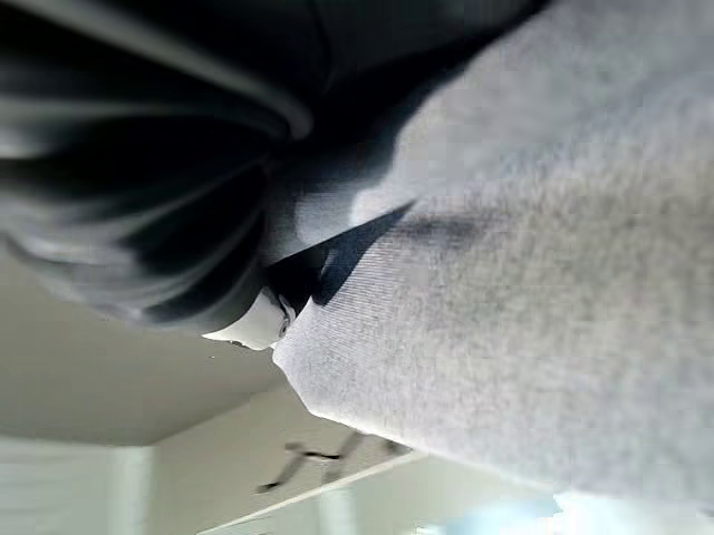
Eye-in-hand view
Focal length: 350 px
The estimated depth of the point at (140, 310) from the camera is 7.5 centimetres.
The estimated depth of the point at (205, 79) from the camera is 4.8 centimetres.
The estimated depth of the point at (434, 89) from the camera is 6.4 centimetres.
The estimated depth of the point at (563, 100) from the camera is 6.1 centimetres.
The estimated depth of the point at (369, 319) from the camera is 9.3 centimetres.
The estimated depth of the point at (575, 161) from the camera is 6.6 centimetres.
